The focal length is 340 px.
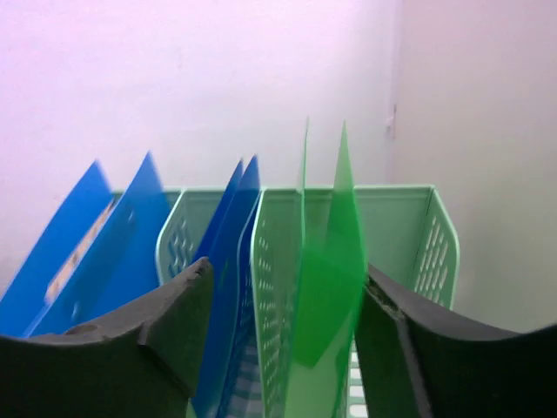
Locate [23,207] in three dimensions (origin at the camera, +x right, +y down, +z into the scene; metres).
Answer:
(-0.338, -0.005, 0.441)

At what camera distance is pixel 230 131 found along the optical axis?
429 mm

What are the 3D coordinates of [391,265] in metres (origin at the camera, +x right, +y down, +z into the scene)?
(0.105, 0.052, 0.332)

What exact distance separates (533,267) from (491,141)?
0.110 metres

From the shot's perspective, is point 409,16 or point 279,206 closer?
point 279,206

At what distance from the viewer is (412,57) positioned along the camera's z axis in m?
0.384

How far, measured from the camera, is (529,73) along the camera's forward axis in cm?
24.5

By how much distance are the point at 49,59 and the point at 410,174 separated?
0.433m

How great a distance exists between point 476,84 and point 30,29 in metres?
0.427

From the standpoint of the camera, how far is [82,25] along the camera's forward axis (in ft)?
1.117

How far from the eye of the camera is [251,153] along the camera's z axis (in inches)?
17.70

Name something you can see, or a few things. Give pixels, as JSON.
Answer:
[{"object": "green folder", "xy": [335, 260]}]

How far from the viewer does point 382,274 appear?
11.9cm

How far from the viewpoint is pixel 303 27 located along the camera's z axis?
0.373m

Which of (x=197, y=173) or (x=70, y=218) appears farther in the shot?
(x=197, y=173)

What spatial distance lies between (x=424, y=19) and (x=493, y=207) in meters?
0.203

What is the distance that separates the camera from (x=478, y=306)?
35.6 cm

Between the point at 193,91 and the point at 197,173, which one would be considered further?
the point at 197,173
